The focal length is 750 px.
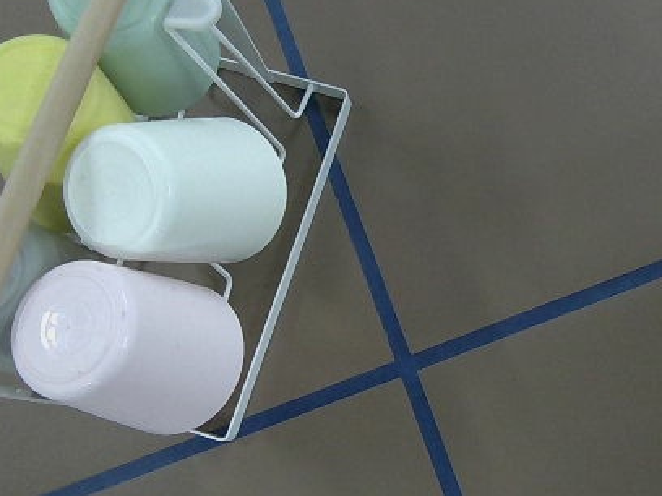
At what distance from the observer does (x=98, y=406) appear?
1.049 ft

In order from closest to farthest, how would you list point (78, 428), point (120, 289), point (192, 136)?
point (120, 289) → point (192, 136) → point (78, 428)

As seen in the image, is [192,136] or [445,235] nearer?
[192,136]

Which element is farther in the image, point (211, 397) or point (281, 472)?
point (281, 472)

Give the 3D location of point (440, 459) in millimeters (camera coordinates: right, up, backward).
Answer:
(63, -122, -428)

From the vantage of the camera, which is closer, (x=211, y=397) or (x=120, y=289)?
(x=120, y=289)

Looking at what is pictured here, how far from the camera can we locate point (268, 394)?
0.458 metres

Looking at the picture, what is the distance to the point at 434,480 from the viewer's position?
0.425 metres

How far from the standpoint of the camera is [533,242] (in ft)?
1.468

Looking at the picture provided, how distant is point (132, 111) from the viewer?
40.5 centimetres

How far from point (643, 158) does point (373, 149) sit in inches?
6.55

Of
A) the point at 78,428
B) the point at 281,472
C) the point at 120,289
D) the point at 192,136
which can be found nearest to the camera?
the point at 120,289

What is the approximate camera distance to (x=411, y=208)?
468mm

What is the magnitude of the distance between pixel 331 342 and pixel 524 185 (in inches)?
6.01

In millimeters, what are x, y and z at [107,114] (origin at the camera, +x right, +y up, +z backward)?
(-103, 62, -363)

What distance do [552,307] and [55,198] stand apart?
27.4 cm

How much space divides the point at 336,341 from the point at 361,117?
0.478 ft

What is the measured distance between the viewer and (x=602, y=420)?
0.414m

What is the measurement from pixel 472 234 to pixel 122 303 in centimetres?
22.4

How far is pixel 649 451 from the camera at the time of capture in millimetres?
405

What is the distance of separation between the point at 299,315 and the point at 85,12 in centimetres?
20.8

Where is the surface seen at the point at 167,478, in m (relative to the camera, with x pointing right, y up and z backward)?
(-0.097, -0.138, -0.457)

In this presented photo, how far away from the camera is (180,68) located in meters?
0.387
